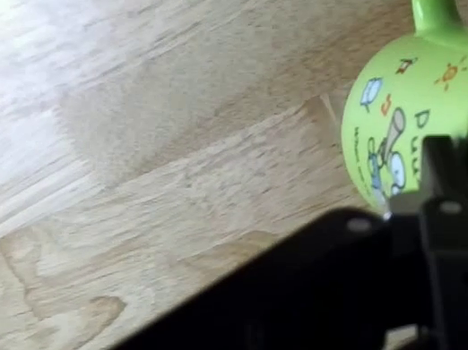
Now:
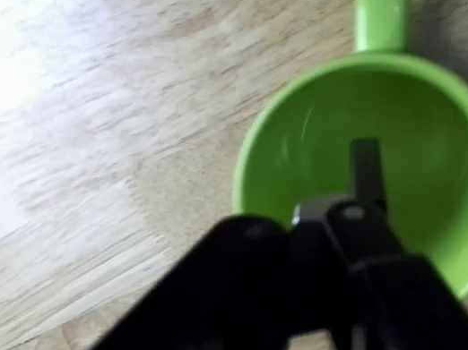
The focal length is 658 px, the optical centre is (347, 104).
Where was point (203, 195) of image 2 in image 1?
[124, 124]
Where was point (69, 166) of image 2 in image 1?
[0, 95]
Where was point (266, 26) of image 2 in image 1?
out of view
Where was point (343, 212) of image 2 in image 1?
on the gripper
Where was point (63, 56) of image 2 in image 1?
out of view
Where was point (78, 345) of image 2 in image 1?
[12, 257]
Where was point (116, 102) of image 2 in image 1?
[42, 37]
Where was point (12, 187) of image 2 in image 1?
out of view
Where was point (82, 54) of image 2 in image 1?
out of view
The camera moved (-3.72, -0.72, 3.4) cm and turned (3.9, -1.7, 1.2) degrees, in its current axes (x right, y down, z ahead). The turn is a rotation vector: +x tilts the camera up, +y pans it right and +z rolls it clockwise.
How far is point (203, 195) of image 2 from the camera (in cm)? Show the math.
Match in image 1: (124, 124)
Lens distortion: small
With the camera's turn undone = (124, 124) rotated by (-3.9, 1.7, -1.2) degrees = (146, 173)
Shift in x = 146 - 203 = -57 px
Pixels from centre = 146 - 347 = -201 px
Depth = (focal length × move right - pixels from centre × move ahead) / shift = (658 × (-3.72) - (-201) × 3.4) / (-57) = (-2447.76 - (-683.4)) / (-57) = -1764.36 / (-57) = 31.0 cm
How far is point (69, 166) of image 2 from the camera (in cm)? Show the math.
Match in image 1: (0, 95)
Lens distortion: small
With the camera's turn undone = (0, 95) rotated by (-3.9, 1.7, -1.2) degrees = (24, 147)
Shift in x = 24 - 69 = -45 px
Pixels from centre = 24 - 347 = -323 px
Depth = (focal length × move right - pixels from centre × move ahead) / shift = (658 × (-3.72) - (-323) × 3.4) / (-45) = (-2447.76 - (-1098.2)) / (-45) = -1349.56 / (-45) = 30.0 cm
